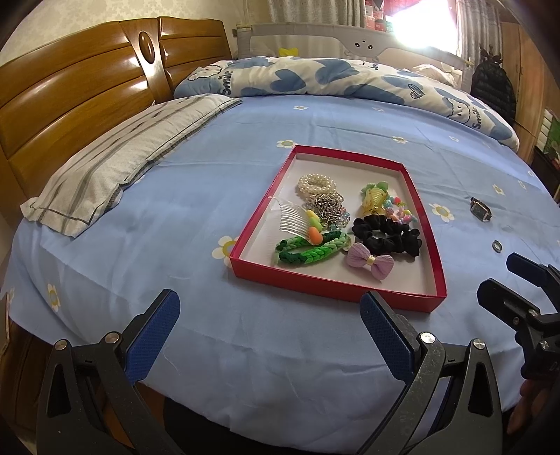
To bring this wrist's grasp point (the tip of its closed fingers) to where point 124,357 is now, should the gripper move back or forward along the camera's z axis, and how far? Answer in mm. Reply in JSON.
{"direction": "back", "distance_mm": 77}

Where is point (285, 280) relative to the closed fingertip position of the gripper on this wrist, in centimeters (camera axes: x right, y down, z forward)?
(1.4, 0.9, 5.8)

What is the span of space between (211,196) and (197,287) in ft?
0.526

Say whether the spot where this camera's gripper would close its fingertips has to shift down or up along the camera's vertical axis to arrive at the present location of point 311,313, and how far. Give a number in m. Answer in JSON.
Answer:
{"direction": "down", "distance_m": 0.039}

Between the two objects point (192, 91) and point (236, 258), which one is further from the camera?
point (192, 91)

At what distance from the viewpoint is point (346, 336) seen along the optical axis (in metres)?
0.160

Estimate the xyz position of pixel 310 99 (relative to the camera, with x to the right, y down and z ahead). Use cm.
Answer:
(16.2, -52.1, 73.7)

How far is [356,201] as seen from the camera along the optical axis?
11.69 inches

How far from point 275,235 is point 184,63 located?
1.249m

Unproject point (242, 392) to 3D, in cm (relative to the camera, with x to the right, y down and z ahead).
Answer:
(-2.2, 12.7, 13.4)

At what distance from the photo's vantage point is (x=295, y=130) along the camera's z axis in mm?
505

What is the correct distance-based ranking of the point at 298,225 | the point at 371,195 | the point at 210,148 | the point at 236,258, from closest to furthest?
the point at 236,258 < the point at 298,225 < the point at 371,195 < the point at 210,148

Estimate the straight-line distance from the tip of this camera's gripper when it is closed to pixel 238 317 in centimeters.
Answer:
7.2

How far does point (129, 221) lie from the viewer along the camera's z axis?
28.7 cm

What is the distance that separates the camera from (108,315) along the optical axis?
0.174 m

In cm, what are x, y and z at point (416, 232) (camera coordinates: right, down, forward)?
(17.7, 0.2, 21.9)

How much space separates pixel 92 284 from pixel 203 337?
0.172 meters

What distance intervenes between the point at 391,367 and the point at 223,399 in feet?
0.434

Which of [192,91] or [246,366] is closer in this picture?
[246,366]

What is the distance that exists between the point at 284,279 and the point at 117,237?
251 millimetres

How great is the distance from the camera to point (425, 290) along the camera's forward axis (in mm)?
181

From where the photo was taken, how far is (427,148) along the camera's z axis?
1.459 ft

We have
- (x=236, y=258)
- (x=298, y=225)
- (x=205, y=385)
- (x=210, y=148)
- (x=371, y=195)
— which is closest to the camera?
(x=205, y=385)

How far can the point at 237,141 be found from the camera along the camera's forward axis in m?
0.473

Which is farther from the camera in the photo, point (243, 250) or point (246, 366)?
point (243, 250)

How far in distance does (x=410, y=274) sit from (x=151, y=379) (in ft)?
0.920

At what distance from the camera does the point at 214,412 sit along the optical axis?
12.2cm
